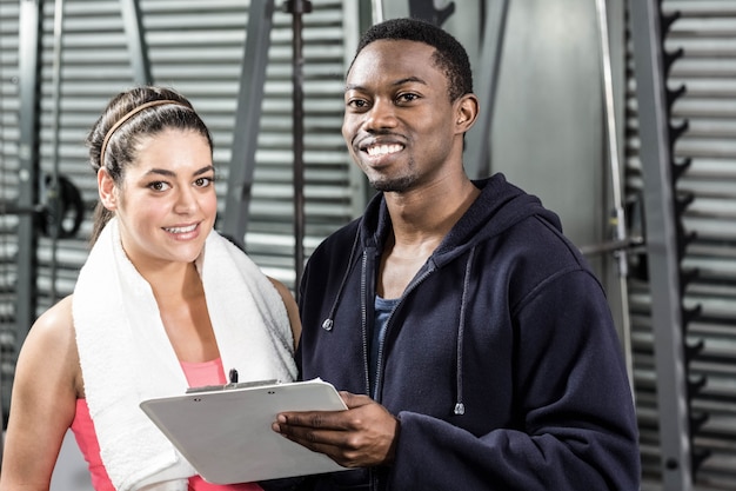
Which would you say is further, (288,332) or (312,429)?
(288,332)

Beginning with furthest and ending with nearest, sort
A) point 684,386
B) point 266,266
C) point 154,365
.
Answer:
point 266,266 → point 684,386 → point 154,365

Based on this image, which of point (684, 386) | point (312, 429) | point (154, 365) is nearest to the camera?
point (312, 429)

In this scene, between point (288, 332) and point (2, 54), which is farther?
point (2, 54)

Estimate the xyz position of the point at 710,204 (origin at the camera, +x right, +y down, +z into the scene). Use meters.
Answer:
(1.25, -0.15, 4.36)

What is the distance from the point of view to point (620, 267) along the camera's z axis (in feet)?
13.4

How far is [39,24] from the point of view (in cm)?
436

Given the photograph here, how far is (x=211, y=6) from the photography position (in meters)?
4.60

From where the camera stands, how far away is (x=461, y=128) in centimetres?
192

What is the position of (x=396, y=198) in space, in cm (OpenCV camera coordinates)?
(5, -7, 191)

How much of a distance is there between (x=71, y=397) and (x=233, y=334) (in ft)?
0.96

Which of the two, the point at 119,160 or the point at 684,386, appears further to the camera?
the point at 684,386

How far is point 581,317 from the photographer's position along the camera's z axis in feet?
5.60

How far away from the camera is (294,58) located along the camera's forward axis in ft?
10.9

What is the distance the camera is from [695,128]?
433cm

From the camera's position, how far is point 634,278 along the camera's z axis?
4059 millimetres

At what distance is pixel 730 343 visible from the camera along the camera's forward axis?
4.36 metres

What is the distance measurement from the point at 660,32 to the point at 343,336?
7.08 feet

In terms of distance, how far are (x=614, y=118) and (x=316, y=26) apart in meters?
1.13

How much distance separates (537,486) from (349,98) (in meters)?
0.67

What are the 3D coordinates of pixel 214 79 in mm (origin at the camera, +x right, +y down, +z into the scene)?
(-593, -641, 4641)

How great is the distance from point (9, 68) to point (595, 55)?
85.7 inches

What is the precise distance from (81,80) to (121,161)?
284 centimetres
